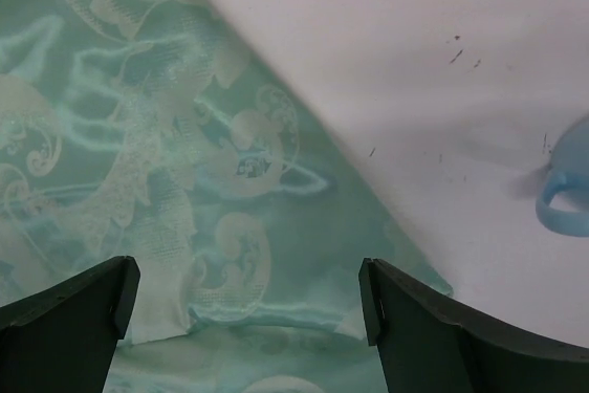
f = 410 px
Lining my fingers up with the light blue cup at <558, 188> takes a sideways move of 18.8 centimetres right.
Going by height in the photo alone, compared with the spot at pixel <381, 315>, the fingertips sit higher.
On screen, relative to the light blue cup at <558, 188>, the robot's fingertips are lower.
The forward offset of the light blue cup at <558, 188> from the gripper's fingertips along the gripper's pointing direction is 9.5 centimetres.
